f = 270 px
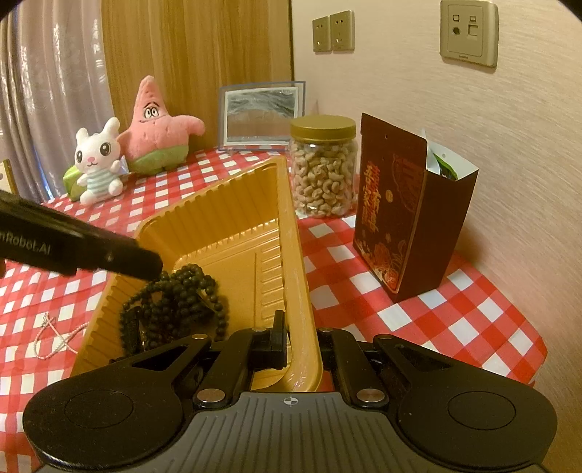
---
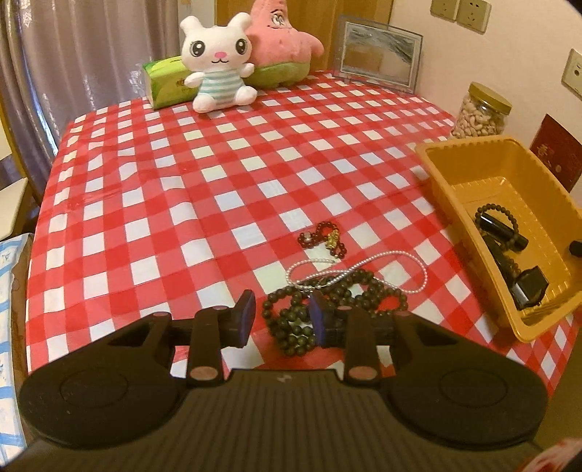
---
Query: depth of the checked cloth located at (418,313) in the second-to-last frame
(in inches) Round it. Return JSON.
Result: {"result_in": 10}
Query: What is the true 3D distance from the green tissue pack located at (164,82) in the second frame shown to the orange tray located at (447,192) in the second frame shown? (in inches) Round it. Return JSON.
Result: {"result_in": 19}
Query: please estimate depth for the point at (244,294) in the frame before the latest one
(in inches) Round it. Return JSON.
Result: {"result_in": 8}
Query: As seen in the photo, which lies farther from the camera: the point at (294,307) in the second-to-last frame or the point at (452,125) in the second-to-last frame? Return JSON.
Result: {"result": "point at (452,125) in the second-to-last frame"}
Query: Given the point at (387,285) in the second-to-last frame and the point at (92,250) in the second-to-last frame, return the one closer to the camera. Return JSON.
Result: {"result": "point at (92,250) in the second-to-last frame"}
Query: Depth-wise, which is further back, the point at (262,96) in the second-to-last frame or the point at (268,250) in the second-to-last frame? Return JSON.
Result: {"result": "point at (262,96) in the second-to-last frame"}
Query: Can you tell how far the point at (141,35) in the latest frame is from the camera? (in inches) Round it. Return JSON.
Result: {"result_in": 35}
